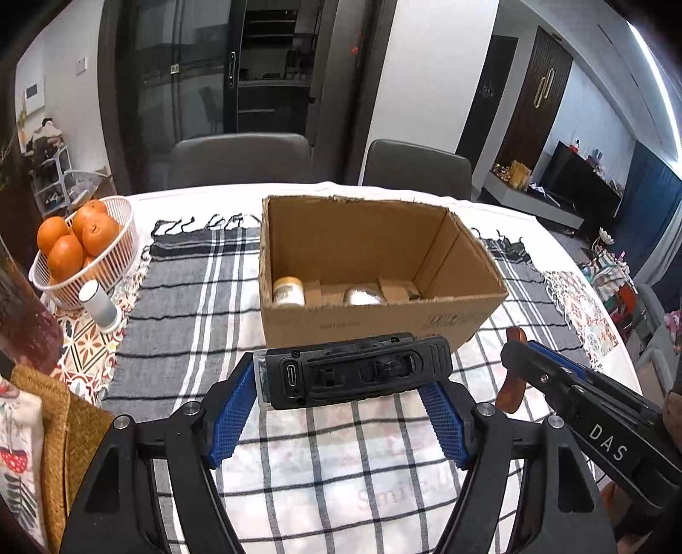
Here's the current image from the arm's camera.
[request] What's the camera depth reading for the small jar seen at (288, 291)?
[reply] 313 mm.
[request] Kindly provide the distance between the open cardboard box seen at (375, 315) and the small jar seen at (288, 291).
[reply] 143 mm.
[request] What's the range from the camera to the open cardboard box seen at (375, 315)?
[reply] 203 mm.
